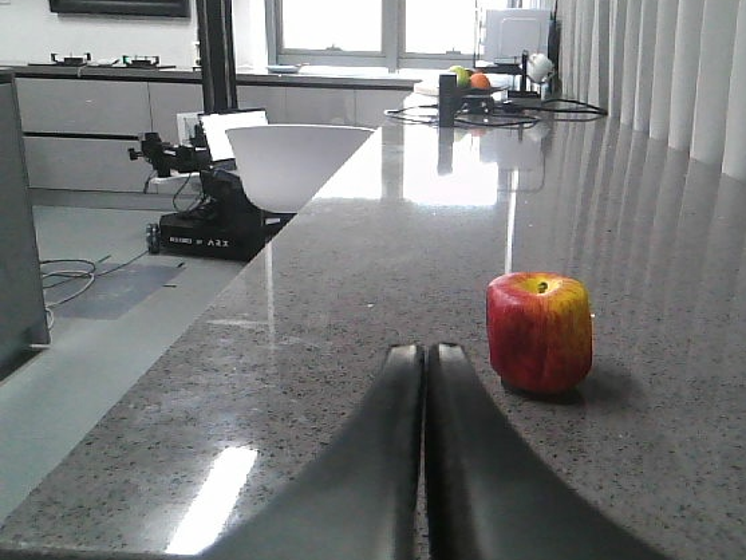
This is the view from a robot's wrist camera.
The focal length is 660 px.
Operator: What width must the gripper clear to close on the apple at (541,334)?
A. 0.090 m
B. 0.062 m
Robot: B.
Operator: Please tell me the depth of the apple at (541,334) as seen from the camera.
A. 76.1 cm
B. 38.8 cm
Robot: B.
